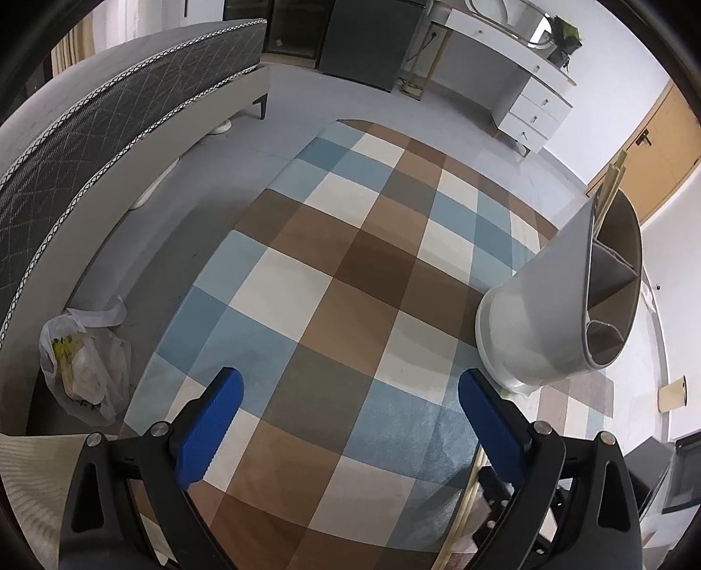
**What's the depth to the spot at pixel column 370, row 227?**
10.5 inches

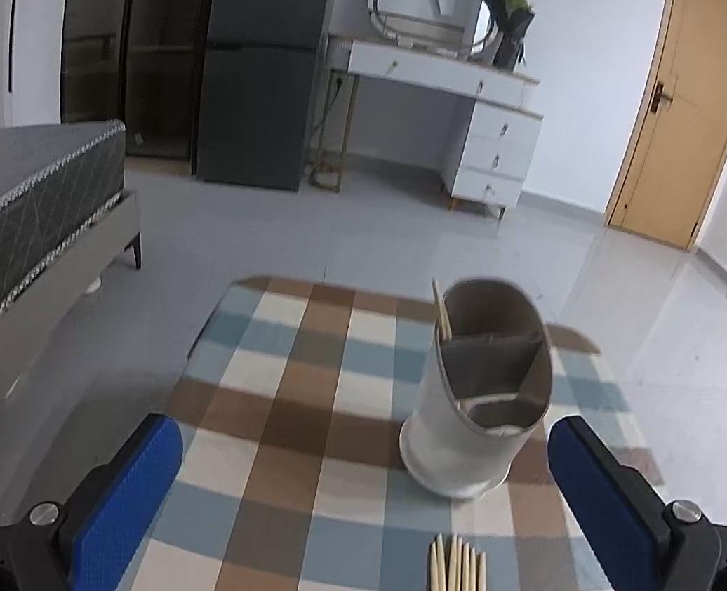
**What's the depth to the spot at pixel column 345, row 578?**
11.6 inches

